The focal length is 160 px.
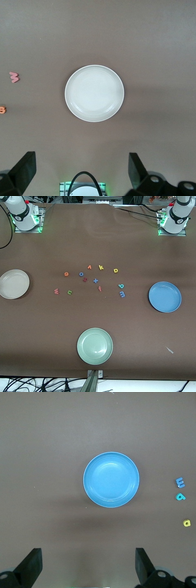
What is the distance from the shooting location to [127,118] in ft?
1.924

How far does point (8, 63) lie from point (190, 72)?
0.611m

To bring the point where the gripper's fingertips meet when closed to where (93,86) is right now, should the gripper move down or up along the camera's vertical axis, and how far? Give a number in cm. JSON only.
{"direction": "up", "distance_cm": 9.9}

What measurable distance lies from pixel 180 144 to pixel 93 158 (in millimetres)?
355

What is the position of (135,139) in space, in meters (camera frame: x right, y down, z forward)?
(0.147, 0.163, 0.617)

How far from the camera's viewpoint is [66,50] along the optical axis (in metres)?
0.500

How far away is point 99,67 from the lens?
50.7 centimetres

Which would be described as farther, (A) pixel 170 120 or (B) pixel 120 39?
(A) pixel 170 120

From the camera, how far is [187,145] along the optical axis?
63.9cm

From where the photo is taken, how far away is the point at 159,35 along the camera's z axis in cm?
50.6

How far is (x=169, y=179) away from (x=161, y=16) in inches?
25.36

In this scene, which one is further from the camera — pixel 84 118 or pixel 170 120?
pixel 170 120

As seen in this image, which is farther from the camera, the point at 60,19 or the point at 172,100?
the point at 172,100

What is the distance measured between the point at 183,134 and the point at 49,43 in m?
0.595

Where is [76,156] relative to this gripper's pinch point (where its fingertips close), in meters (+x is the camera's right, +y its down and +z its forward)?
(-0.072, 0.171, 0.460)

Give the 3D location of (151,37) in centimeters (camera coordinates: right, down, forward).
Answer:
(17.1, -19.3, 50.6)

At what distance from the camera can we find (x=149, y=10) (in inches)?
18.97

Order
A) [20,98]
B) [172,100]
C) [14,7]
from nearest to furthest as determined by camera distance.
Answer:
[14,7] < [20,98] < [172,100]

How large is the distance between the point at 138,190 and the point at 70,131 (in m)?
0.518

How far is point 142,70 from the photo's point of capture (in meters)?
0.536

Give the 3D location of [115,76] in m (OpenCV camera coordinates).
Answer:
(0.057, -0.070, 0.515)

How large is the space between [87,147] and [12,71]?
38.5cm

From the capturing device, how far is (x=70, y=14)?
470 mm

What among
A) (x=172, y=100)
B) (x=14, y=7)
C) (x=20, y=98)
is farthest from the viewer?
(x=172, y=100)

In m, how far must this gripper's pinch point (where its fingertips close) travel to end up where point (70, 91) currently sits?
0.386

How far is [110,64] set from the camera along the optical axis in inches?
20.61

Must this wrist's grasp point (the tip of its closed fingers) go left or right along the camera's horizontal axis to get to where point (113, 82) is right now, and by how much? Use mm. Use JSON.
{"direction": "right", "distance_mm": 67}
